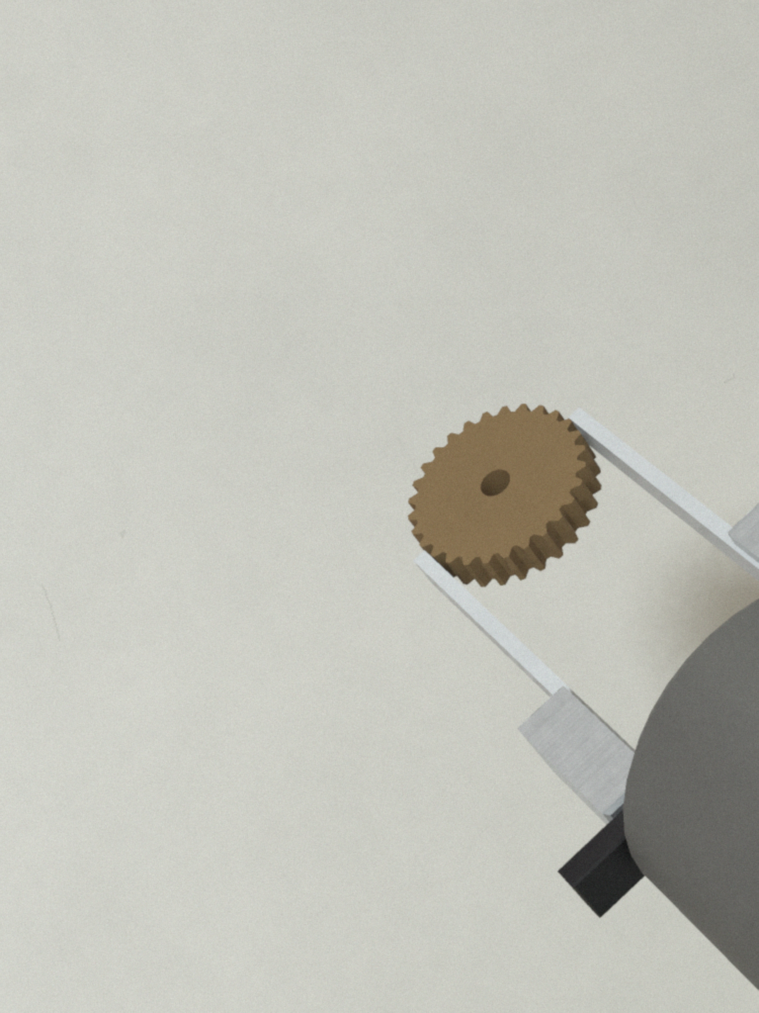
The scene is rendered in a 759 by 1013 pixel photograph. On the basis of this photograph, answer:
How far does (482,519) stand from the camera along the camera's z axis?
1.781ft

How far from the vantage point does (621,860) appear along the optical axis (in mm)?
471

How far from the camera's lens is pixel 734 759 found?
16.94 inches

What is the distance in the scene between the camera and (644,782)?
1.472 ft

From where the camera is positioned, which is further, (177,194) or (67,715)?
(177,194)

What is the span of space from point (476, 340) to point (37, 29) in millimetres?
177

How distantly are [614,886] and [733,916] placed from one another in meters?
0.047

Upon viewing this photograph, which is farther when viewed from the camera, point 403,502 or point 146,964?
point 403,502

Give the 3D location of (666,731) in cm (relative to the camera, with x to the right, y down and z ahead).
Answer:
(5.6, 4.4, 44.4)

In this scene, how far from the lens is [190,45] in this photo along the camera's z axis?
2.468 ft

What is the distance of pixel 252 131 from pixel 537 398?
12.8 cm

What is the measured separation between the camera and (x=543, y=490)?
1.769ft

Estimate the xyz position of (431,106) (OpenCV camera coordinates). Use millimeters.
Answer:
(17, -132, 754)

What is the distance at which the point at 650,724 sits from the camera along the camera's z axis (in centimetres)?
44.7

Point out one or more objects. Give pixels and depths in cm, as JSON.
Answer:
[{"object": "gear", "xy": [505, 495], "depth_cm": 54.4}]

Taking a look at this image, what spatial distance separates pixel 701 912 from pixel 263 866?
0.846ft

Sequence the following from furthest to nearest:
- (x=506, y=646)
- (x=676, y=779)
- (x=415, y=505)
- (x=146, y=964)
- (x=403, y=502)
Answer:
(x=403, y=502), (x=146, y=964), (x=415, y=505), (x=506, y=646), (x=676, y=779)

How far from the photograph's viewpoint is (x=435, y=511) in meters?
0.552
